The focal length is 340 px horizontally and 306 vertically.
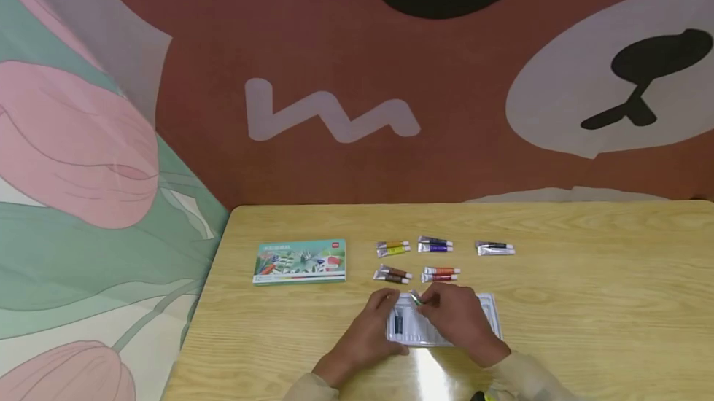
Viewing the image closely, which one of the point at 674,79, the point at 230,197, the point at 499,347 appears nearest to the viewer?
the point at 499,347

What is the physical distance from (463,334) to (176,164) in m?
0.581

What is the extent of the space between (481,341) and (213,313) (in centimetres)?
48.8

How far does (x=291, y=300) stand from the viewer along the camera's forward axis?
64.5cm

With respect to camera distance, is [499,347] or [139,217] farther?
[139,217]

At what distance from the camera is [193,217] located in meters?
0.676

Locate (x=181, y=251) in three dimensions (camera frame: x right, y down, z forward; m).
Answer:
(-0.331, 0.106, 0.637)

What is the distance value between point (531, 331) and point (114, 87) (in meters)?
0.768

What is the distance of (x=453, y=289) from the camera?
498 mm

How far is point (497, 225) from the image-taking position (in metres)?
0.693

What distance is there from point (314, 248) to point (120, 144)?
384mm

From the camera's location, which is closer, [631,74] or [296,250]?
[631,74]

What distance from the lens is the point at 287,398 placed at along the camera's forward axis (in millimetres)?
445

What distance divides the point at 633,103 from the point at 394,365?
55.7cm

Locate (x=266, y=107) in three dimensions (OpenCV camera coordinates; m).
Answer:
(-0.145, -0.167, 0.556)

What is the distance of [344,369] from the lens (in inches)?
18.48

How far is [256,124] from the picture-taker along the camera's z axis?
59.0 cm

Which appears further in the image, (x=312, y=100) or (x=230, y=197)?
(x=230, y=197)

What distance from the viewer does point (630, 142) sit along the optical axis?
0.563 metres

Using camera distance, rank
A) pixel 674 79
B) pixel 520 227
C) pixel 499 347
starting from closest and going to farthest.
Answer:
pixel 499 347 → pixel 674 79 → pixel 520 227

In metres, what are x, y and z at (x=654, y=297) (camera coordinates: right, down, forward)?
(0.498, 0.181, 0.583)

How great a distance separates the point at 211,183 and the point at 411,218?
434 mm

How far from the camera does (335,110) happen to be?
548mm
